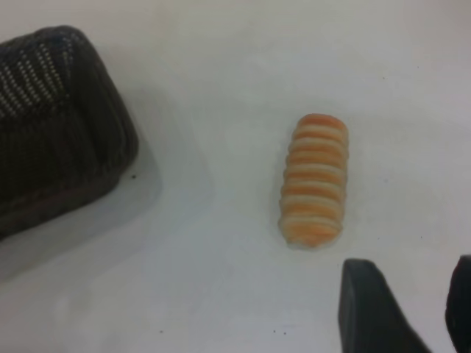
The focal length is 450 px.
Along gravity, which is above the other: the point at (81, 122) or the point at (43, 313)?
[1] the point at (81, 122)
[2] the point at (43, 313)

1

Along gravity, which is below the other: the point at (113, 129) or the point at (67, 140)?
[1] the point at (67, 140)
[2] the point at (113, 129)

1

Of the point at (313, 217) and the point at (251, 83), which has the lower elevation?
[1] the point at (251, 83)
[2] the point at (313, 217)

1

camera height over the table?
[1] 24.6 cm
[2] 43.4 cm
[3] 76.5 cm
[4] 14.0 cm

2

